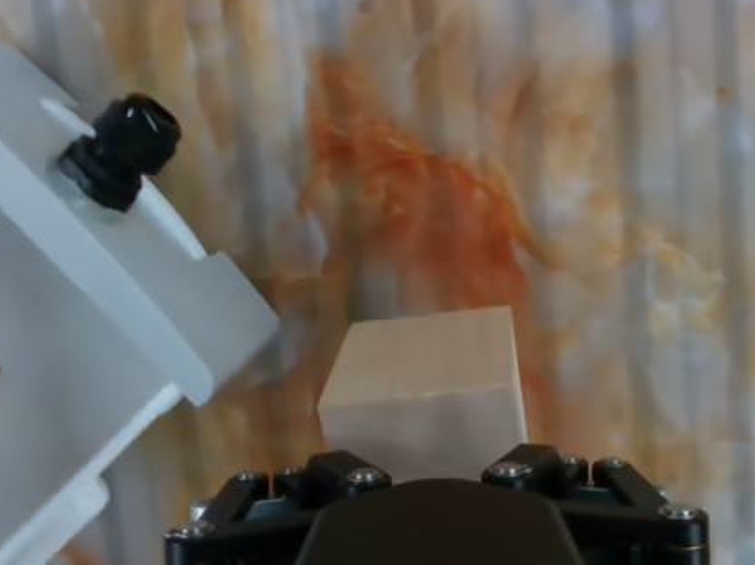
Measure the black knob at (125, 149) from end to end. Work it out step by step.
Physical size: about 3.8 cm
Edges: (83, 192), (165, 110)
Size in pixels = sqrt((165 - 83)^2 + (192 - 110)^2) = 116 px
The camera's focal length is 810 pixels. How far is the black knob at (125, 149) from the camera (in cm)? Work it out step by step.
Distance = focal length * physical size / size in pixels = 810 * 3.8 / 116 = 26.5 cm
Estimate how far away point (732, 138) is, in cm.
33.4
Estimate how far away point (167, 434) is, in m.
0.37
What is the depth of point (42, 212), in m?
0.26
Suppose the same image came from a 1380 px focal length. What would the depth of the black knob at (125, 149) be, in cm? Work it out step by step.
Distance = focal length * physical size / size in pixels = 1380 * 3.8 / 116 = 45.2 cm
